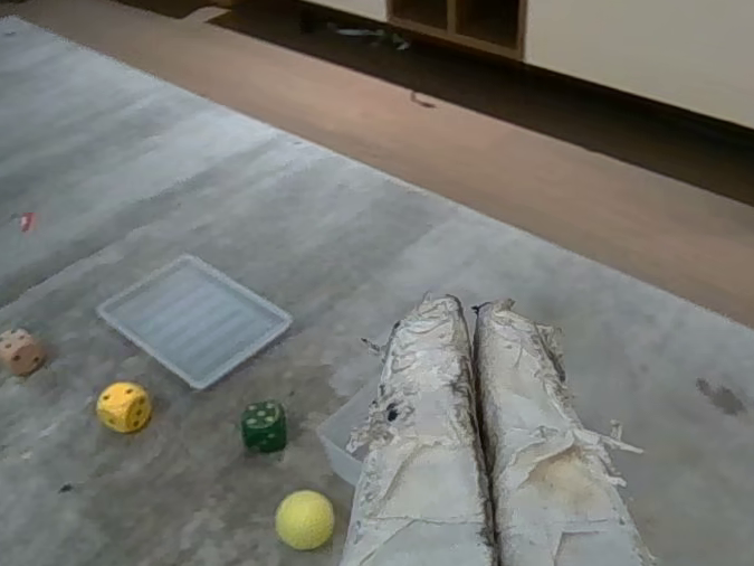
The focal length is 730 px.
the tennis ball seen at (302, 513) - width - 2.5 inches.
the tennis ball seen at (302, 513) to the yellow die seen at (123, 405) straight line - 11.9 inches.
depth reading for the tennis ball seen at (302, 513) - 31.2 inches.
